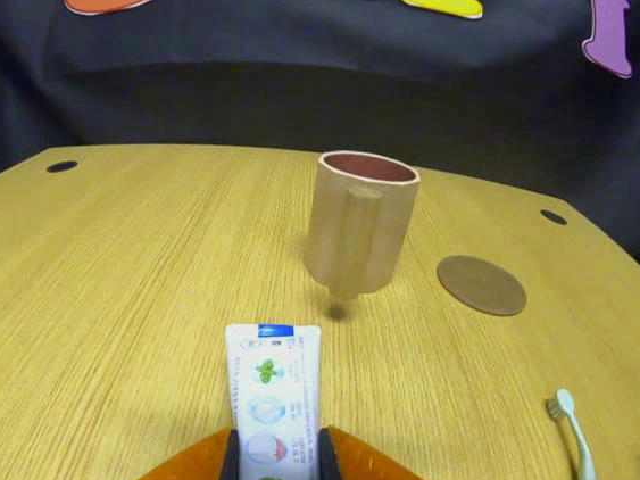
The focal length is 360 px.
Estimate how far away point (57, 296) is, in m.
0.228
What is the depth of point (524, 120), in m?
0.459
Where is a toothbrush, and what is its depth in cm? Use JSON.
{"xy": [560, 404], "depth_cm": 16.4}
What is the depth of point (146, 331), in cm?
21.1
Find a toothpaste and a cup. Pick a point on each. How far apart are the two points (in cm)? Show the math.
Toothpaste: at (272, 353), depth ≈ 13.0 cm
Cup: at (358, 231), depth ≈ 19.4 cm
Gap in the image plane ≈ 7.7 cm
Depth gap = 19.4 - 13.0 = 6.4 cm
Straight-line distance = √(gap in the image plane² + depth gap²) = √(7.7² + 6.4²) = 10.0 cm
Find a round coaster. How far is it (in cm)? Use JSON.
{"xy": [474, 279], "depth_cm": 28.6}
